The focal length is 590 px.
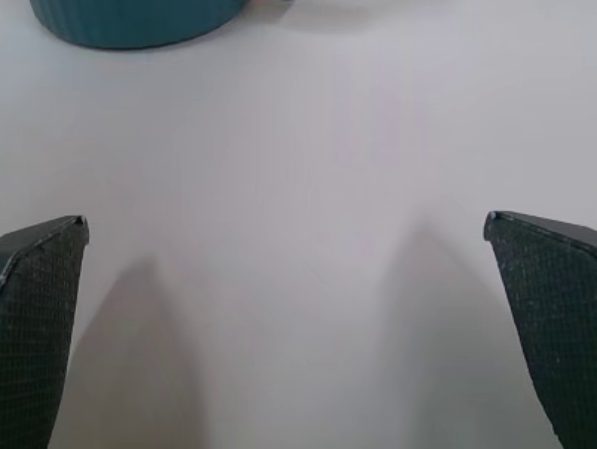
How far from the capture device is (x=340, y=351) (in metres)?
0.11

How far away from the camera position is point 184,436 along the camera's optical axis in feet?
0.31

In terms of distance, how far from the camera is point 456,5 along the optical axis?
0.654ft

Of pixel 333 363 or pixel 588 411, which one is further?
pixel 333 363

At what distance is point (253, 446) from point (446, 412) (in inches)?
1.29

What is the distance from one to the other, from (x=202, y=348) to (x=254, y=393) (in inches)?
0.50

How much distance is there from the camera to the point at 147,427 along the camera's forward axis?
0.310 ft

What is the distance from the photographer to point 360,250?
0.406 feet

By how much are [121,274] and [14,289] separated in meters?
0.05

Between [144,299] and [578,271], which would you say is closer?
[578,271]

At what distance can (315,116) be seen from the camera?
0.516 feet

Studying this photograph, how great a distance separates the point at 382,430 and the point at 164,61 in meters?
0.13

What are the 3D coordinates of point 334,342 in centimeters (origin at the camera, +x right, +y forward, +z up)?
(0.6, 10.9, -2.1)

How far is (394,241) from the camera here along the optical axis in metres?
0.13

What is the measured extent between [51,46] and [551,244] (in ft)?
0.53

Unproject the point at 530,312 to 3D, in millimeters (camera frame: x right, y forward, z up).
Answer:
(34, 91, -13)

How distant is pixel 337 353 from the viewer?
107 mm

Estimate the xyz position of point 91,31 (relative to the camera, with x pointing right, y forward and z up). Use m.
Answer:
(-0.063, 0.172, 0.059)

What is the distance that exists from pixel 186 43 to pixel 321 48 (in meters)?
0.04

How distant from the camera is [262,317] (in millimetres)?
111
